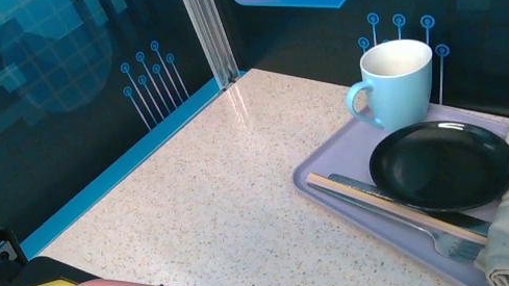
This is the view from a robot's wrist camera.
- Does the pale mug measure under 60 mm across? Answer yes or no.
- No.
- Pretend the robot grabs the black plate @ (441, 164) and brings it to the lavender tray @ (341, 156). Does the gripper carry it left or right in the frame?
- Left.
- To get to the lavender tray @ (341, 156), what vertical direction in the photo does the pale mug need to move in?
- Down.
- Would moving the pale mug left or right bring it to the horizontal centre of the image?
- Left.
